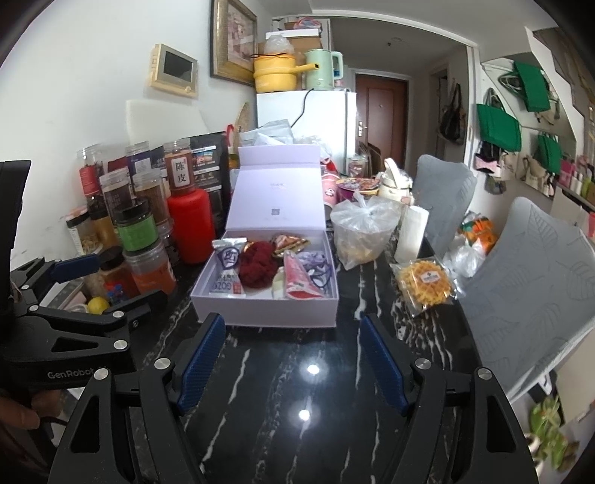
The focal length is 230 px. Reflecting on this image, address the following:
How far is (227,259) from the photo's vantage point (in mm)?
405

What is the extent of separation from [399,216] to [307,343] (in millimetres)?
320

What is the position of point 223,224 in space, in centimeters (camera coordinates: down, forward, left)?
(-4.7, 58.5, 19.5)

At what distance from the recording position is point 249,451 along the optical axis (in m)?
0.170

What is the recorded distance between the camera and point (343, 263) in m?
0.474

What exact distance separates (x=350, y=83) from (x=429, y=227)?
353.3 centimetres

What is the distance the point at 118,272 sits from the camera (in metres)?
0.325

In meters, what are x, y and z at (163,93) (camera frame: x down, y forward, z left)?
(-0.459, 0.510, 0.400)

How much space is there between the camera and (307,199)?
540 mm

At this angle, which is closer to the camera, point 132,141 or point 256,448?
point 256,448

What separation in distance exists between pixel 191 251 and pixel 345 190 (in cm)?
43.1

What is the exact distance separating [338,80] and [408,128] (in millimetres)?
2779

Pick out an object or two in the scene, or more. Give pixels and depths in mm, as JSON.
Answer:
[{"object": "open lavender box", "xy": [260, 311], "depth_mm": 321}, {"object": "dark red fluffy scrunchie", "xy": [258, 266], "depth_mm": 399}, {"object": "tied plastic bag", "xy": [363, 230], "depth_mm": 434}, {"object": "pink pouch", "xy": [298, 279], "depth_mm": 356}, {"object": "white roll", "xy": [412, 234], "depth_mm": 438}, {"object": "wrapped waffle", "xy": [425, 285], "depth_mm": 341}]

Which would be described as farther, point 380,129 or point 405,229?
point 380,129

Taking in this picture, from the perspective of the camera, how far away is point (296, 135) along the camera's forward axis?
3.573 ft

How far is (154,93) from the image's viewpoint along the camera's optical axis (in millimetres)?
472

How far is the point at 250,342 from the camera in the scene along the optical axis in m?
0.312

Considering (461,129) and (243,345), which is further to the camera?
(461,129)
